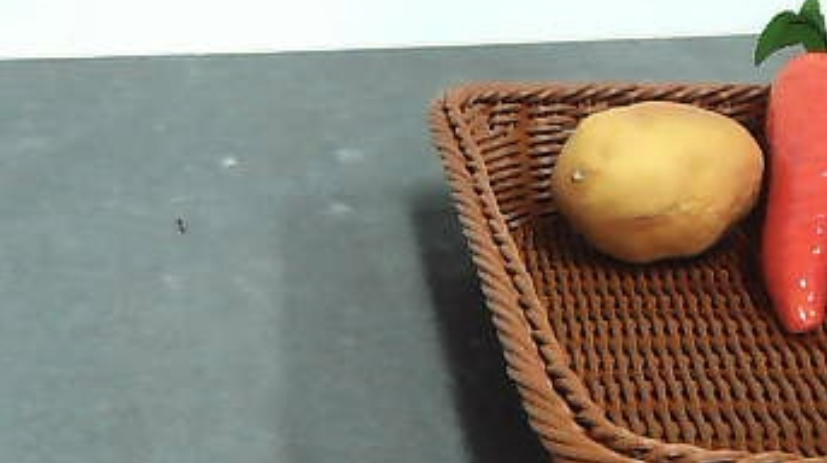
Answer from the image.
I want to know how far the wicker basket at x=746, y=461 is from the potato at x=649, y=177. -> approx 19.0 cm
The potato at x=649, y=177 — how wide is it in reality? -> 8.1 cm, roughly.
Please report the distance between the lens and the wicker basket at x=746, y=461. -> I'd estimate 25.9 cm.
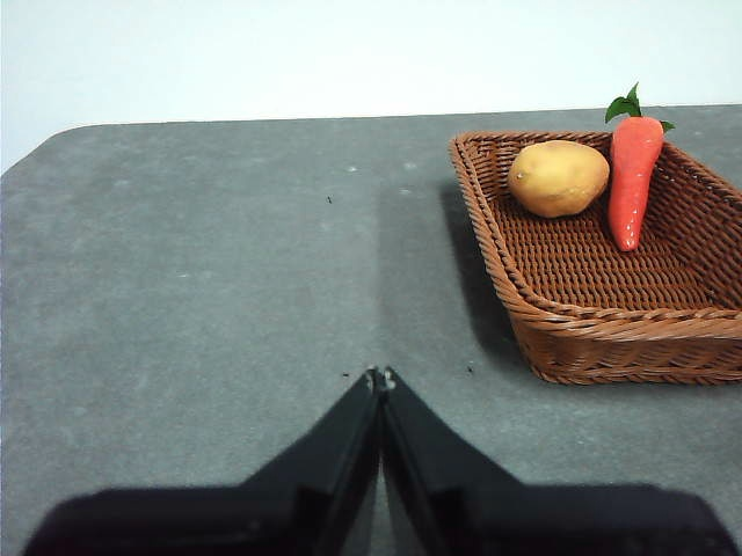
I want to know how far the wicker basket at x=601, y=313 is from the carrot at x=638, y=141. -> approx 24.8 cm
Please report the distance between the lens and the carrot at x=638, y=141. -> I'd estimate 44.1 cm.
